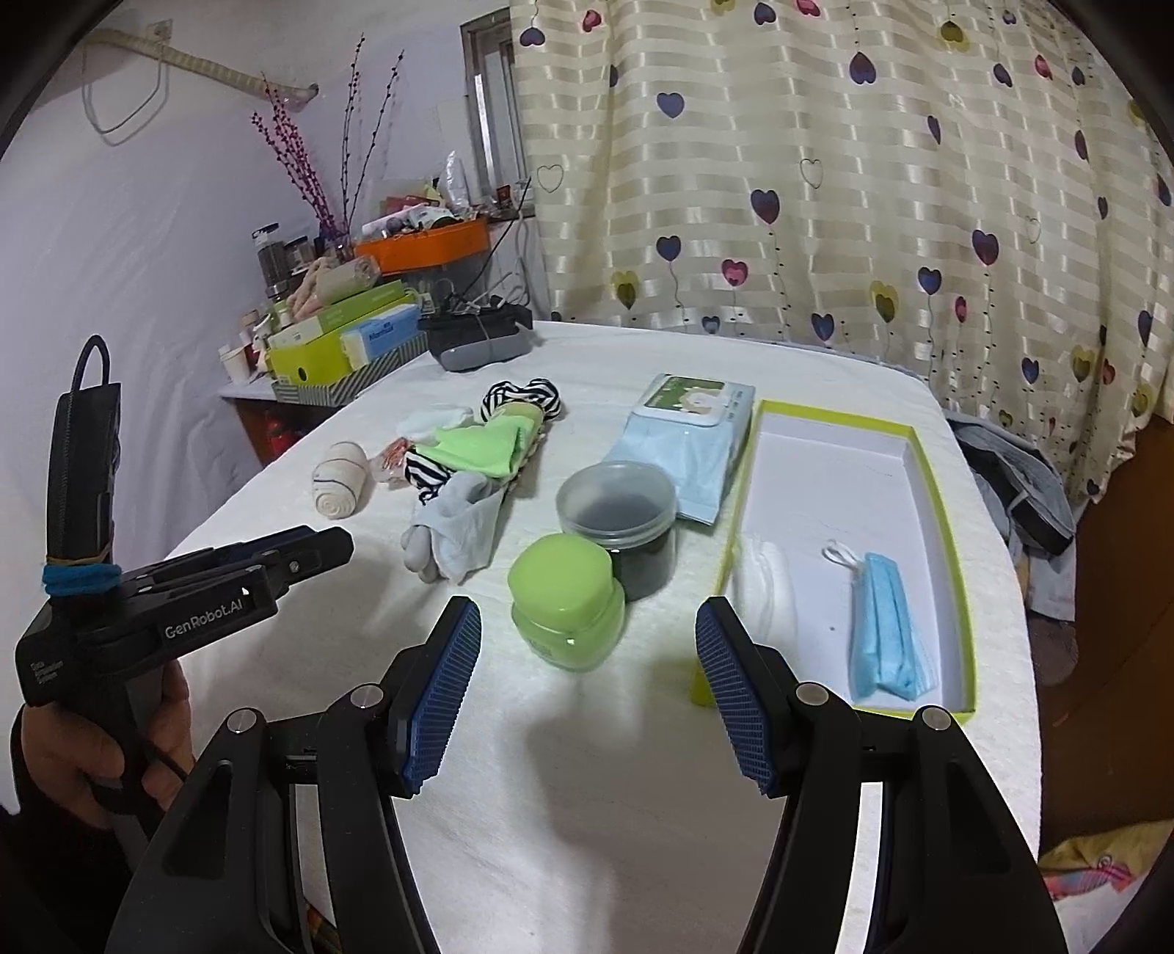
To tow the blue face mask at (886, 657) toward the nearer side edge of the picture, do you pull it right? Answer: yes
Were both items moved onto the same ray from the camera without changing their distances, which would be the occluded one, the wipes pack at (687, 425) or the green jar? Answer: the wipes pack
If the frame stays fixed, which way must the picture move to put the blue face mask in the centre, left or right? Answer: left
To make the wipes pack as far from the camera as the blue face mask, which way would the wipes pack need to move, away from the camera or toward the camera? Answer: toward the camera
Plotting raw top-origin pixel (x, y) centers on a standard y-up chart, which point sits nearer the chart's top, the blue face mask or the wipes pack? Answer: the blue face mask
